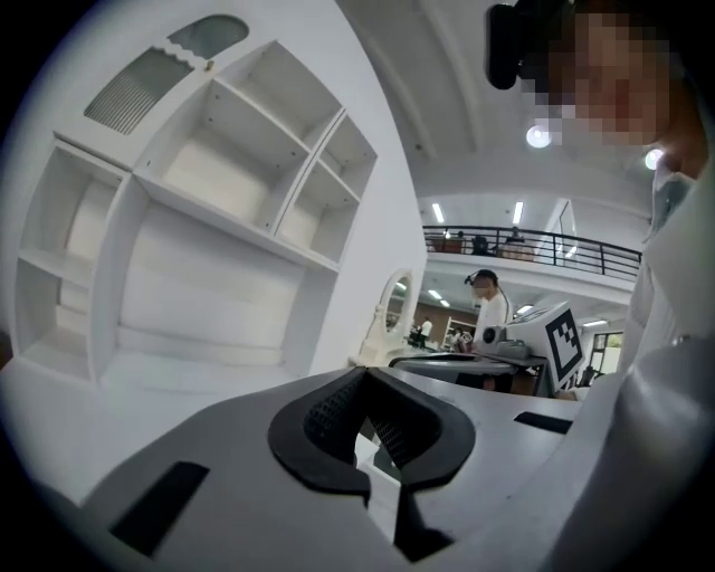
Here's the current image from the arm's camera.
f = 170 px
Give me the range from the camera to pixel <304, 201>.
74.0 centimeters, roughly.
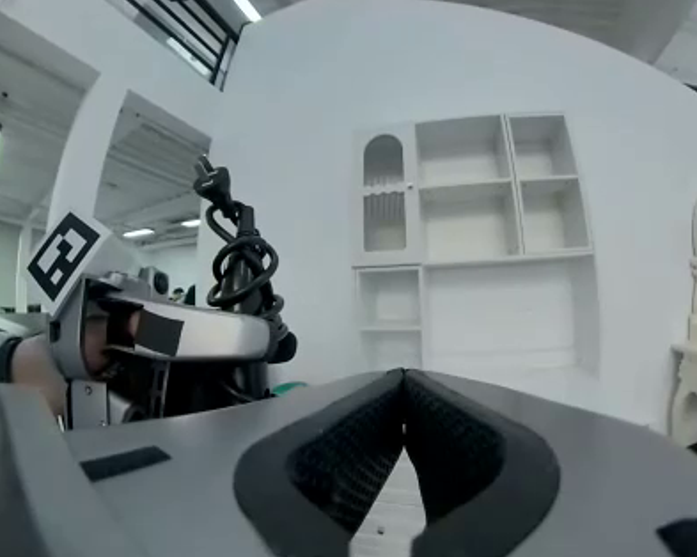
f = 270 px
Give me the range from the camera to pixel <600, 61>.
81.3 centimeters, roughly.
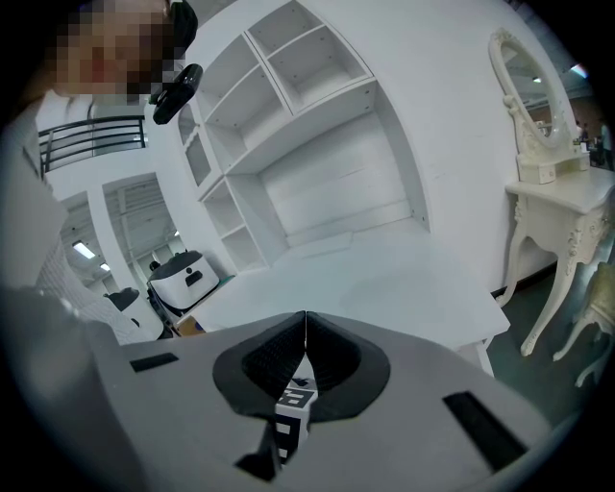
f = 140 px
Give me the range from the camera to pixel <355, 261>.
45.0 centimeters, roughly.
